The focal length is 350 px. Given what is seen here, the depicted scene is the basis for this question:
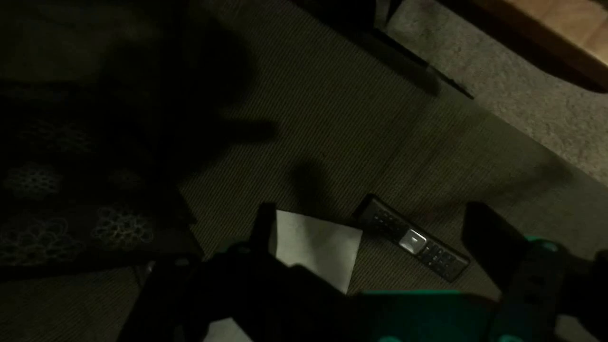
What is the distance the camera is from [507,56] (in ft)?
2.95

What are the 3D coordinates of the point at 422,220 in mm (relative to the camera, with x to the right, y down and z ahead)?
(190, 78, 571)

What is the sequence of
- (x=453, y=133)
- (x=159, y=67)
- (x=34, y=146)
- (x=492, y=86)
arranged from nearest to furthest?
(x=34, y=146)
(x=453, y=133)
(x=159, y=67)
(x=492, y=86)

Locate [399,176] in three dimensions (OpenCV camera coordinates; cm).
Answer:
(15.1, 0.6, 56.7)

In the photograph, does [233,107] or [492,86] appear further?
[492,86]

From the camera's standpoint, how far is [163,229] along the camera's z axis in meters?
0.47

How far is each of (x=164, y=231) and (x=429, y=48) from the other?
0.81 m

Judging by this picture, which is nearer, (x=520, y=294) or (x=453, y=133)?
(x=520, y=294)

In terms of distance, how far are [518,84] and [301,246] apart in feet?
2.37

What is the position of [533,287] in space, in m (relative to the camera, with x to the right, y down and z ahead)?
(0.058, 0.029, 0.089)

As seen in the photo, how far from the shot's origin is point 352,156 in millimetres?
576

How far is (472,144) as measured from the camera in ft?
1.78

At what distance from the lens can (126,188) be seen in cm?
47.4

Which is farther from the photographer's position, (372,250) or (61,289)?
(61,289)

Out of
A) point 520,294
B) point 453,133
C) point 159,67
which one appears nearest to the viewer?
point 520,294

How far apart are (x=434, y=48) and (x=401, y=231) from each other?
590 millimetres

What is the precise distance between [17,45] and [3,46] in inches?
1.26

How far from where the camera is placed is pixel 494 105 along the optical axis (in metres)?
0.92

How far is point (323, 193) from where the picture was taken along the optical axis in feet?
1.95

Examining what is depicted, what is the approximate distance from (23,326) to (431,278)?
841 mm

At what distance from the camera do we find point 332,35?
1.837 feet

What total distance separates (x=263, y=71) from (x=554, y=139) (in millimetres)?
785

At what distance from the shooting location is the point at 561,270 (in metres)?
0.10
